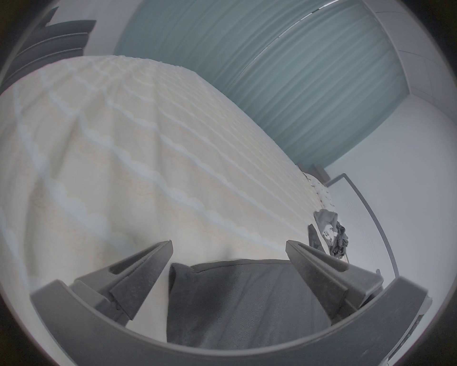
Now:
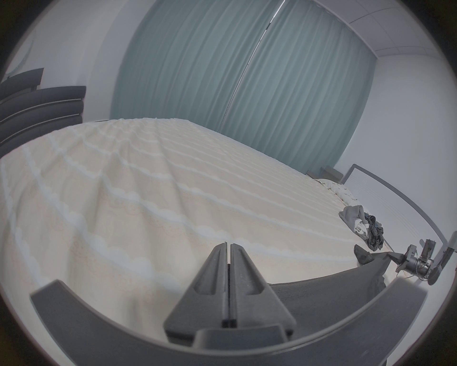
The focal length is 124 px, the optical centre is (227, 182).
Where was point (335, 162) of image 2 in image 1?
[328, 164]
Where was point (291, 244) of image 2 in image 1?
[262, 229]
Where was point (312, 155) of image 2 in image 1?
[309, 149]
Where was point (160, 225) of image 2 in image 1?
[128, 179]
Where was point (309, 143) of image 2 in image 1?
[311, 137]
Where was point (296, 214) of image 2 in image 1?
[276, 201]
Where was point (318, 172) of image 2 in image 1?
[308, 167]
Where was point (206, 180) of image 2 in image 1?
[194, 139]
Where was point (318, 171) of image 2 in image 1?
[308, 166]
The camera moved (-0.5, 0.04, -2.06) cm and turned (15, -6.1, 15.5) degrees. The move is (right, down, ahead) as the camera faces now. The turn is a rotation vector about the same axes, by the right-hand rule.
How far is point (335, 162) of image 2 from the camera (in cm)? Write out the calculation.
Match in image 1: (328, 164)
Lens distortion: too large to triangulate
Depth by eye: about 149.2 cm
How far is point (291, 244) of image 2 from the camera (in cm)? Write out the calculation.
Match in image 1: (262, 229)
Lens distortion: too large to triangulate
Depth by eye: about 20.0 cm
